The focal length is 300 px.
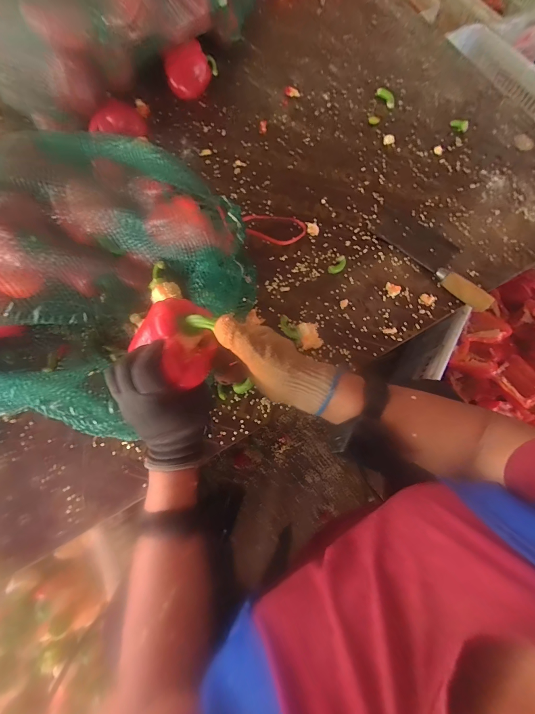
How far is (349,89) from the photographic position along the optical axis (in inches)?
26.56

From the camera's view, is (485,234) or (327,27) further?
(327,27)

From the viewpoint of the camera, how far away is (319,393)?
32.1 cm

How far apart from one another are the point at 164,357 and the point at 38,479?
0.305m

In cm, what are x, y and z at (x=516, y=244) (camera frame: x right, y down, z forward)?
(47.2, -21.3, 57.1)

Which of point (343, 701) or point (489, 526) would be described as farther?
point (489, 526)

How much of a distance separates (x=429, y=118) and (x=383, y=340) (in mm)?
521

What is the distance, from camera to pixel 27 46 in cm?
50.0

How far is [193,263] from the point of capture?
18.61 inches

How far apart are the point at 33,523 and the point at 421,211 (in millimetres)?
815

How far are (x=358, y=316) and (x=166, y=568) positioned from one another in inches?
17.32

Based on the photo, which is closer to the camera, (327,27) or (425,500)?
(425,500)

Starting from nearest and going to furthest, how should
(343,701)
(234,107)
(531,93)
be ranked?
(343,701) → (234,107) → (531,93)

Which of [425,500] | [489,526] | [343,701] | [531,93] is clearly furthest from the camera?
[531,93]

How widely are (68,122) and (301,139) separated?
0.456 m

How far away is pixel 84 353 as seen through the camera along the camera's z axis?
0.478m

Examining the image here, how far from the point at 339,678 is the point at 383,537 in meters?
0.094

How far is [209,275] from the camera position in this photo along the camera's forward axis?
468 mm

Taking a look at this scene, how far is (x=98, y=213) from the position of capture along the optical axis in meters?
0.477

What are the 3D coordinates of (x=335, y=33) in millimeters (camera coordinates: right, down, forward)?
(165, -778, 726)

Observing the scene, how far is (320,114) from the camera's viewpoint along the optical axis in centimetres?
65.0

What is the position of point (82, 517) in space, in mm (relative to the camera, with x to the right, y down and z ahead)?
(-257, 224, 419)

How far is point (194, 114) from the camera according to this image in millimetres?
640
